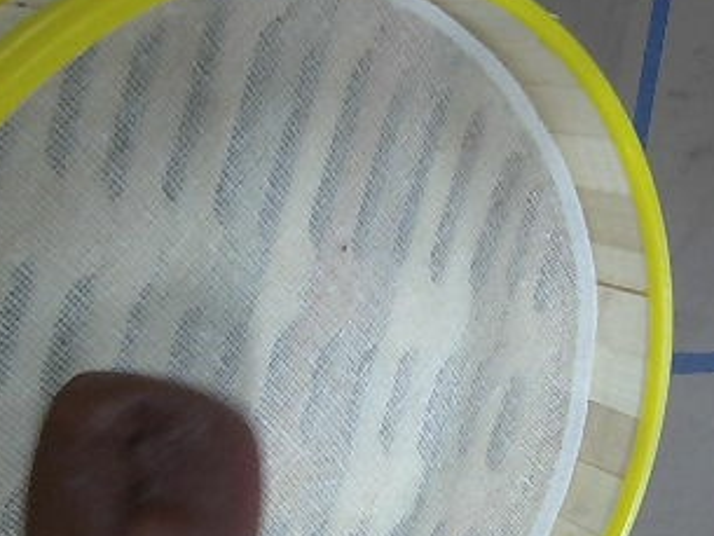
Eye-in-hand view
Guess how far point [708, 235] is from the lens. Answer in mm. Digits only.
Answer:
494
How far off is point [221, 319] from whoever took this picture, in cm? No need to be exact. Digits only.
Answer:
27
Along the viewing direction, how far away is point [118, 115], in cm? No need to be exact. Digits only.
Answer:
24
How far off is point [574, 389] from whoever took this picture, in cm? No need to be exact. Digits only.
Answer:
32
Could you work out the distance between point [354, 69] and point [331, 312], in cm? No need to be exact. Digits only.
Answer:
6
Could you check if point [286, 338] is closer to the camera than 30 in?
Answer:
Yes.
